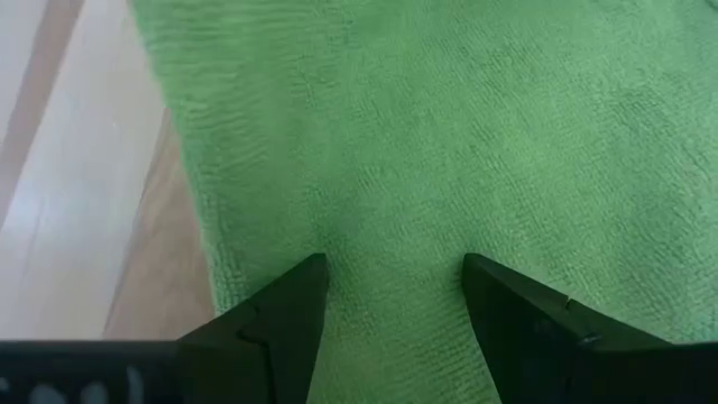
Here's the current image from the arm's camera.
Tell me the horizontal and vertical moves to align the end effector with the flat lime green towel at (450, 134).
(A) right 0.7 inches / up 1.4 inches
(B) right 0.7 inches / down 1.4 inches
(A) right 0.7 inches / up 1.4 inches
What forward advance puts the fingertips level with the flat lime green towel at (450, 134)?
0.8 inches.
